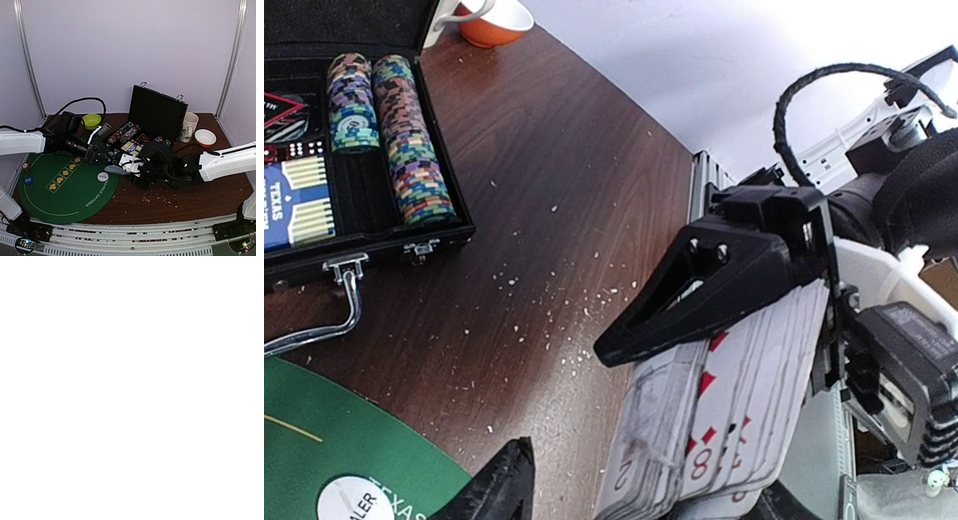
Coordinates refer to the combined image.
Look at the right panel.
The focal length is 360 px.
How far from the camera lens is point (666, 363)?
12.6cm

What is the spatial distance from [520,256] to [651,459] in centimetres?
24.2

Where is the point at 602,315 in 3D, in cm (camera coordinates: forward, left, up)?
(34.5, 1.9, -4.2)

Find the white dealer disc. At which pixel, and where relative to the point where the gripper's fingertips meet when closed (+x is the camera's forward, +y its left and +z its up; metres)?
(356, 500), offset (0.050, 0.155, -0.081)

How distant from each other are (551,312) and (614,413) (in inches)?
4.08

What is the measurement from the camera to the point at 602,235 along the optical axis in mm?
396

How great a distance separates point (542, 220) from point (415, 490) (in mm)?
259

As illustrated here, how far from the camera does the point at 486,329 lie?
0.261 metres

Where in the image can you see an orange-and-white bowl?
[486, 20]

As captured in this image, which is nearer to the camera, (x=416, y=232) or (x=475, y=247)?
(x=416, y=232)

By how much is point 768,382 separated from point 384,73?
1.147ft

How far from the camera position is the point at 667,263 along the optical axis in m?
0.157

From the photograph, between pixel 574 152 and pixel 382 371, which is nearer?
pixel 382 371

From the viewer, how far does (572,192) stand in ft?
1.296

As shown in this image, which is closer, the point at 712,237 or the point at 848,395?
the point at 712,237

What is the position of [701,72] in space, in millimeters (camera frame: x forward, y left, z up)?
(588, -145, 360)

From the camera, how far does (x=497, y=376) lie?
0.819 feet

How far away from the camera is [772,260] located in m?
0.120

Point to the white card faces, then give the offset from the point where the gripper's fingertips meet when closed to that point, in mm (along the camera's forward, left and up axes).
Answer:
[741,390], offset (7, -35, 17)

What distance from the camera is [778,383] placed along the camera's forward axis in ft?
0.314
